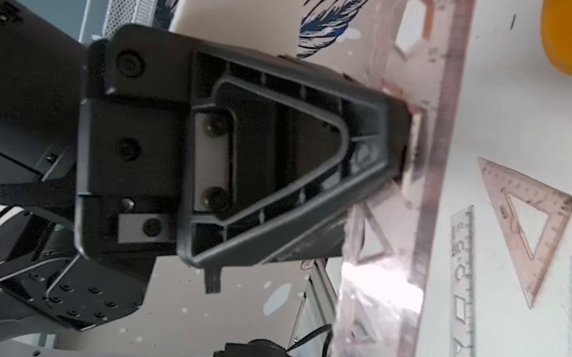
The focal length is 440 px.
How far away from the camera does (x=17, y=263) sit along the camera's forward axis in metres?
0.245

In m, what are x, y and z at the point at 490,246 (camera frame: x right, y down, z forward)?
(0.149, 0.046, 0.299)

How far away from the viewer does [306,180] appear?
107 mm

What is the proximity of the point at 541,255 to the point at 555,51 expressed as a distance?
0.121m

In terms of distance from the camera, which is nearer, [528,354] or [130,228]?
[130,228]

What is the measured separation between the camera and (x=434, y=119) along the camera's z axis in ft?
0.277

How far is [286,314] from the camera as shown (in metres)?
0.762

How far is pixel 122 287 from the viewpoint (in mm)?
240

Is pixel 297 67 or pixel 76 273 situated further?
pixel 76 273

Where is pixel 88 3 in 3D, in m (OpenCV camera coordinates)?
(-0.232, -0.198, 0.603)

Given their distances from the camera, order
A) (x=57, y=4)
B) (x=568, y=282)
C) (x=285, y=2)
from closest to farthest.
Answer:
(x=285, y=2) < (x=568, y=282) < (x=57, y=4)

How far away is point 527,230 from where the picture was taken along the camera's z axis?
0.877 ft

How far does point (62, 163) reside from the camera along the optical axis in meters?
0.205

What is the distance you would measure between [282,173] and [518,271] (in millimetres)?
209

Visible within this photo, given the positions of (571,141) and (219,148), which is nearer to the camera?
(219,148)

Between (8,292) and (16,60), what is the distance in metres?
0.118

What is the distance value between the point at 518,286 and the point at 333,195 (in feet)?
0.725

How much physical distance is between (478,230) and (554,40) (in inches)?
6.24

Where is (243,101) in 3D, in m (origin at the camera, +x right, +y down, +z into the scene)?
(-0.011, -0.021, 0.133)

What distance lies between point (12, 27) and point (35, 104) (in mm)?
27

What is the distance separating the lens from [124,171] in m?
0.138

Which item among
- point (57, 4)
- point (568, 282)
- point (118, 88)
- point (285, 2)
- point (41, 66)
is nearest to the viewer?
point (118, 88)

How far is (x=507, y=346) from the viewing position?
260 mm
